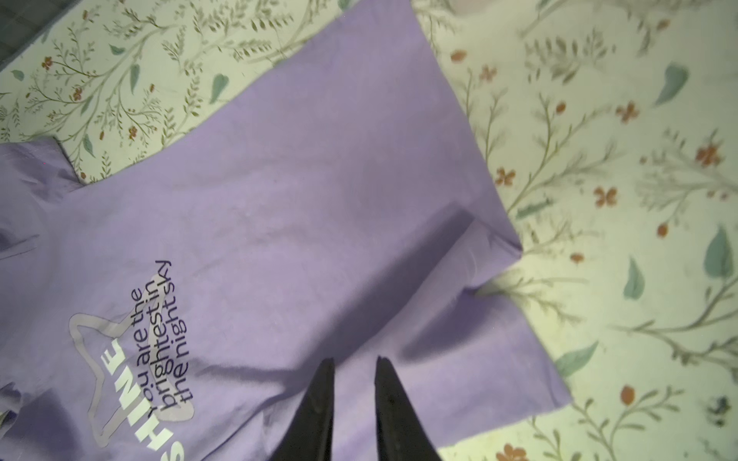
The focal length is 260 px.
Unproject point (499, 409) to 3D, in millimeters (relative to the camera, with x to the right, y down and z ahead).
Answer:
(101, 121, 182)

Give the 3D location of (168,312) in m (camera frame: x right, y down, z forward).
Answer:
(-0.188, 0.081, 0.258)

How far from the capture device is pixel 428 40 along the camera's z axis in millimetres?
210

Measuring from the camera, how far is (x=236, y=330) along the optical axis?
237 mm

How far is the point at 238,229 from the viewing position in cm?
24.4

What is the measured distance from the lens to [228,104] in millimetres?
257

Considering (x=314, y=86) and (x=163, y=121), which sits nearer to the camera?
(x=314, y=86)

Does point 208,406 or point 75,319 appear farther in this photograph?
point 75,319

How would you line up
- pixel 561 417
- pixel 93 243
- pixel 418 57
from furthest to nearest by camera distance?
pixel 93 243 > pixel 418 57 > pixel 561 417

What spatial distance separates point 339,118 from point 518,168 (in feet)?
0.48

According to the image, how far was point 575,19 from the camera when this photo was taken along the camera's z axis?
0.605ft

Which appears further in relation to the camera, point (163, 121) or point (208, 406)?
point (163, 121)

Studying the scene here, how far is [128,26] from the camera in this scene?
299mm

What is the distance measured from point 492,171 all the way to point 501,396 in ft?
0.50

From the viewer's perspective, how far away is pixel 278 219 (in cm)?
23.4

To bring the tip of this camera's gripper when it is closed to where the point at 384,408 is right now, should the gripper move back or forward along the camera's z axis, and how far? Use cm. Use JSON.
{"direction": "back", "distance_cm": 2.0}

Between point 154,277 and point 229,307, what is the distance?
9.5cm

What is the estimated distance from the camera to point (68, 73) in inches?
12.64

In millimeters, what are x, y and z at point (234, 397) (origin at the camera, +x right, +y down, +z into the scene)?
(-110, 145, 233)

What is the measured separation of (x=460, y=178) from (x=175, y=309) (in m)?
0.29

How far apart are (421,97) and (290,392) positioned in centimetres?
25.5

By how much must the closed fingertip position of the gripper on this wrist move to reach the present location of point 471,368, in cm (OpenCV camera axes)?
(8.4, 4.7, 9.3)

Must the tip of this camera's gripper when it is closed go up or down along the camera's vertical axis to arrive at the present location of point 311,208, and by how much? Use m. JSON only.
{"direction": "up", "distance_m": 0.064}

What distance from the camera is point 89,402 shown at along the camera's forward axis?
0.914ft

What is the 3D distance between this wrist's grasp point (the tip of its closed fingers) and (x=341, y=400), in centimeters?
13.3

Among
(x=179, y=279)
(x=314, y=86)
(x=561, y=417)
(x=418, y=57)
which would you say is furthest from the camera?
(x=179, y=279)

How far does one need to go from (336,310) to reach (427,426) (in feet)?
0.34
